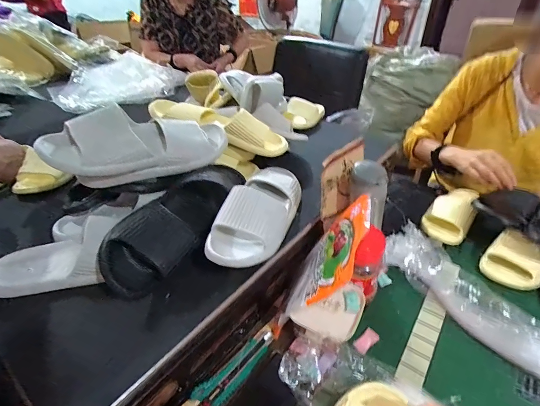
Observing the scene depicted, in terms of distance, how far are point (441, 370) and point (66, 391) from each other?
0.53 m

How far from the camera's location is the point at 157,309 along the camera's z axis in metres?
0.48

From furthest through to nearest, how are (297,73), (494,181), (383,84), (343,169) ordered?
(383,84) → (297,73) → (494,181) → (343,169)

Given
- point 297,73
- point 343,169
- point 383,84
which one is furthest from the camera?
point 383,84

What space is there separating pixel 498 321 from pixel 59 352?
0.67 meters

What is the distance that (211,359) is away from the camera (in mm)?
530

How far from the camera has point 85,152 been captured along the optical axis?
0.58 metres

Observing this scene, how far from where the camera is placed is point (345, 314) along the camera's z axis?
51.9cm

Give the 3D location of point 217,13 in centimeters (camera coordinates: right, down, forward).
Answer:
(-26.1, -93.2, 158.1)

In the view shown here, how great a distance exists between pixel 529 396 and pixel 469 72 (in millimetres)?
747

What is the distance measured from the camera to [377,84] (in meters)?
2.03

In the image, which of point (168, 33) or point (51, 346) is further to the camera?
point (168, 33)

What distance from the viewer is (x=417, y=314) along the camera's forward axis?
1.908 ft

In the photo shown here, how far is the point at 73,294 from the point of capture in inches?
19.75

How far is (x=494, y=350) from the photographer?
0.52m

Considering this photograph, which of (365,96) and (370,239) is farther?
(365,96)

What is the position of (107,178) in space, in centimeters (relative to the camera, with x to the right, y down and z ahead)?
(-28.7, -4.4, 56.6)

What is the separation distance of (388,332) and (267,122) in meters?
0.54

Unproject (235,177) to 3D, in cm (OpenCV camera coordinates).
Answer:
(-7.3, -5.4, 67.1)

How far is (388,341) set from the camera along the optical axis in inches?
21.08

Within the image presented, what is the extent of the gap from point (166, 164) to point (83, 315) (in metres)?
0.28

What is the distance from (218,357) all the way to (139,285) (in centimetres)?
18.0

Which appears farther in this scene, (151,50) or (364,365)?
(151,50)
